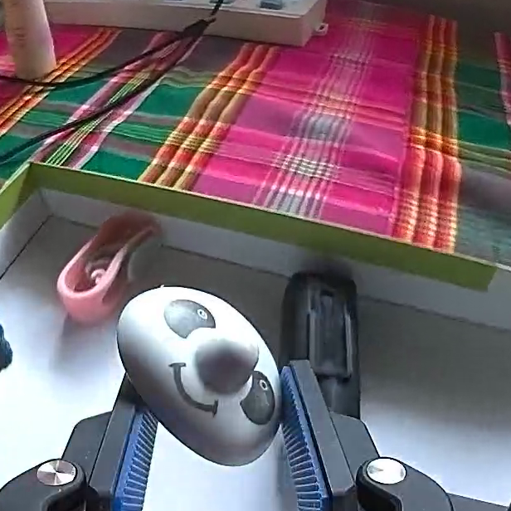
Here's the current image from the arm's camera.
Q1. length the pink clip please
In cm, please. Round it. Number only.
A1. 5

